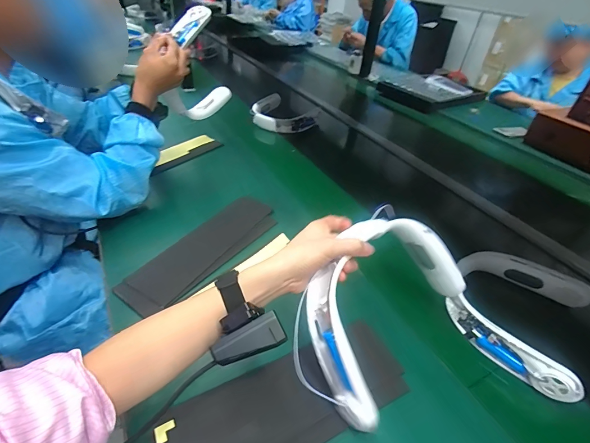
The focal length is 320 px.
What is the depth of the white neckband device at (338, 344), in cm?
37.3
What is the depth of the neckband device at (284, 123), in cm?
98.0
